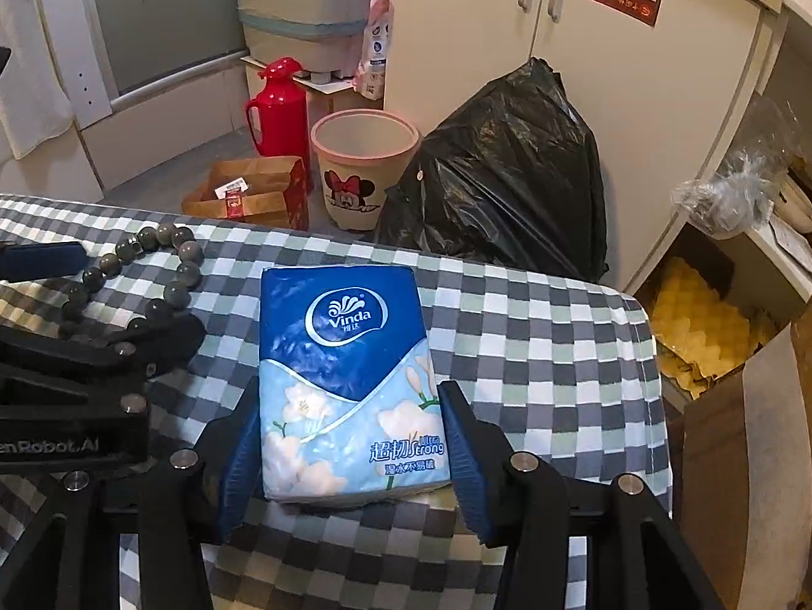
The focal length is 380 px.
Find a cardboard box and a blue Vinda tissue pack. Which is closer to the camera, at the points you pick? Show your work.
Cardboard box: pixel (274, 200), depth ≈ 61.6 cm
Blue Vinda tissue pack: pixel (349, 409), depth ≈ 9.8 cm
Depths: 9.8 < 61.6
Closer: blue Vinda tissue pack
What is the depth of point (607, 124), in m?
0.457
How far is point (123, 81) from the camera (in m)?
0.880
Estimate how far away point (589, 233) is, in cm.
46.7
